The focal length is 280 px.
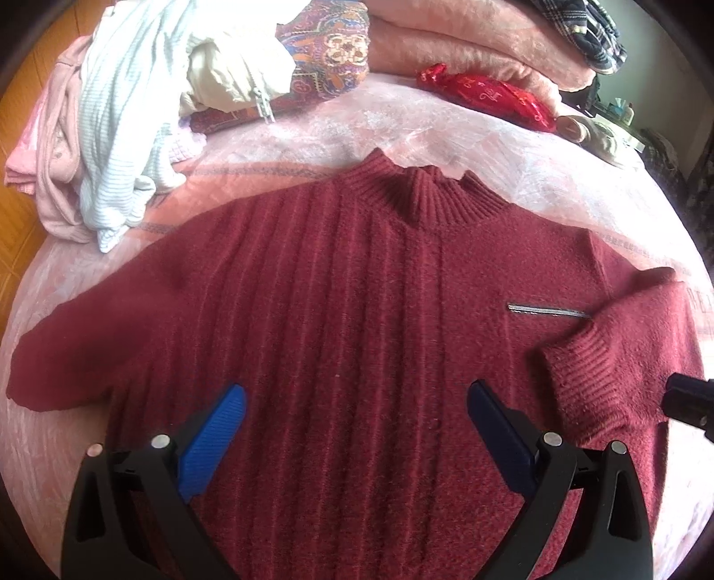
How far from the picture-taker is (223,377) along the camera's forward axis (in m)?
0.155

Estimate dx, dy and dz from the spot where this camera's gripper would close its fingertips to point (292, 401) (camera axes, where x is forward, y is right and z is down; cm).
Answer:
(1.8, -3.6, 2.3)

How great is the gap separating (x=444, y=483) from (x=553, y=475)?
94 mm

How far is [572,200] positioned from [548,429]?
11.32 inches

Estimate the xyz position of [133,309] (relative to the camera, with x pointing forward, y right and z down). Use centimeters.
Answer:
(18.0, -19.3, 0.6)

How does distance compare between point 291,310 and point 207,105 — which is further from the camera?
point 207,105

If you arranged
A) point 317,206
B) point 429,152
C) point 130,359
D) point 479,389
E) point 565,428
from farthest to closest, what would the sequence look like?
point 429,152 > point 317,206 > point 130,359 > point 565,428 > point 479,389

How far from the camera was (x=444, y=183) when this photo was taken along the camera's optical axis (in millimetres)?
231

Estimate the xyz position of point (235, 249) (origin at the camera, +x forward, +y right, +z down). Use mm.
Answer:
(205, -97, -43)

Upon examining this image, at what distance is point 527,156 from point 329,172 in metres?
0.290

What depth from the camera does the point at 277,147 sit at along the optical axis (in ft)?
0.996

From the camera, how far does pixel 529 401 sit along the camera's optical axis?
0.459 ft

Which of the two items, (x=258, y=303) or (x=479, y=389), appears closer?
(x=479, y=389)

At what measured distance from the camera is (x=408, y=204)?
0.217 meters

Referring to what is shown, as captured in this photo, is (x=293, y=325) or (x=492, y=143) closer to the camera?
(x=293, y=325)

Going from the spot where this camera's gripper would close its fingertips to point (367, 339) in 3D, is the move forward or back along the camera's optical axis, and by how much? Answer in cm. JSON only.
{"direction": "forward", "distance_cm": 3.5}

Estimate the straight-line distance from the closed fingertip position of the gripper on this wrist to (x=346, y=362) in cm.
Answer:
2.9

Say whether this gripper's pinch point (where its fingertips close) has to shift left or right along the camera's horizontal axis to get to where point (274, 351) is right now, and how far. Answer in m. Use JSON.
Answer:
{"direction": "left", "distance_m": 0.050}

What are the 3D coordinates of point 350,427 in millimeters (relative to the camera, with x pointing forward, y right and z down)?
(142, -3, 70)

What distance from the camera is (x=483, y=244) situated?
199mm

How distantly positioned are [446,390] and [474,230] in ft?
0.436

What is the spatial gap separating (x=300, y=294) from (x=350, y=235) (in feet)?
0.205

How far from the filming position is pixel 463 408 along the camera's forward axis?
0.469ft

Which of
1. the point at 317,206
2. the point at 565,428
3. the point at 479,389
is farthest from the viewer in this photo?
the point at 317,206

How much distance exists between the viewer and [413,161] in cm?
28.2

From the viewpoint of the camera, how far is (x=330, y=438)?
0.456 feet

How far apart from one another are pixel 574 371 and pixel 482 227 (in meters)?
0.138
